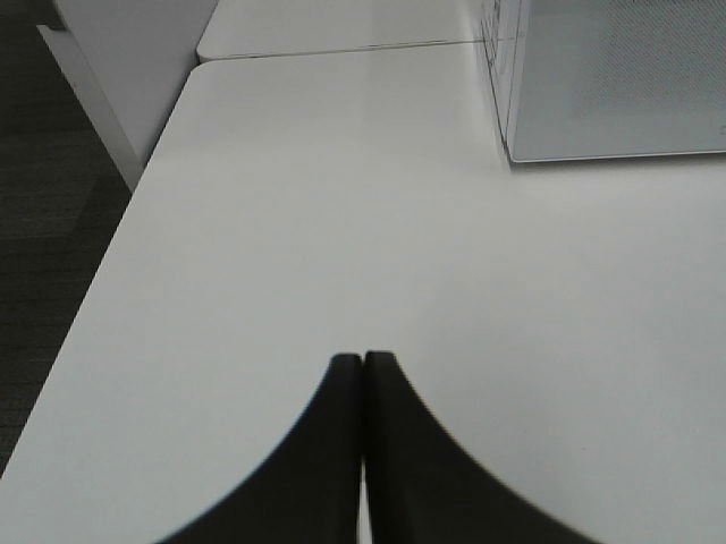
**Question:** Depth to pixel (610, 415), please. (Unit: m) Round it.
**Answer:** 0.36 meters

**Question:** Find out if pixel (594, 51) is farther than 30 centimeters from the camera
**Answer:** yes

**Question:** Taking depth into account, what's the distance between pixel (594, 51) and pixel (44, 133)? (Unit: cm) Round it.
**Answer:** 236 centimeters

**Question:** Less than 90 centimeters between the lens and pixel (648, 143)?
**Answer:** yes

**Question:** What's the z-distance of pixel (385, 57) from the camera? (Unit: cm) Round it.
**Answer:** 72 centimeters

